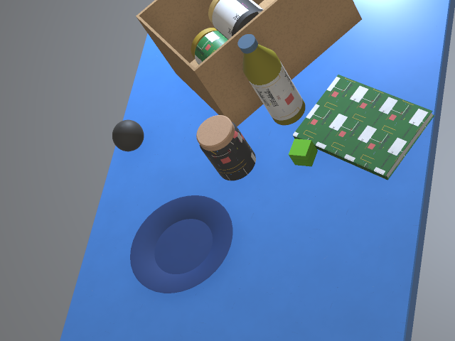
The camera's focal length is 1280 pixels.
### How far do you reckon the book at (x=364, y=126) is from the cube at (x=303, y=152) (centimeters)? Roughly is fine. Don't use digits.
eleven centimetres

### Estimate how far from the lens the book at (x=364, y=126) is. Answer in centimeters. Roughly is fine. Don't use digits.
two hundred ten centimetres

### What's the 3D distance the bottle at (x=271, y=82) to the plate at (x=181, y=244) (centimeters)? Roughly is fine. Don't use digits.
thirty-one centimetres

